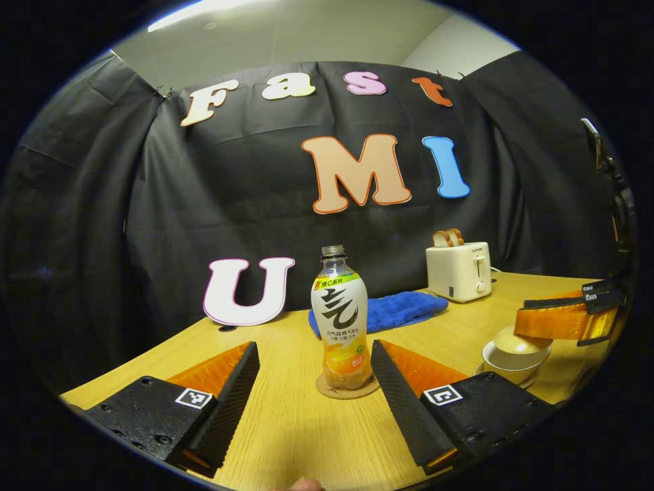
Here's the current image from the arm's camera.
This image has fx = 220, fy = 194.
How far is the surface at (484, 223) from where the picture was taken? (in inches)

Approximately 31in.

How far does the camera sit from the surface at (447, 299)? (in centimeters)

54cm from the camera.

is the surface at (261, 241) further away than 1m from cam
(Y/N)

N

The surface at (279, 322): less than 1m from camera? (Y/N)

Y

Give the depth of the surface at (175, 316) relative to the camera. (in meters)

It's about 0.60m away.

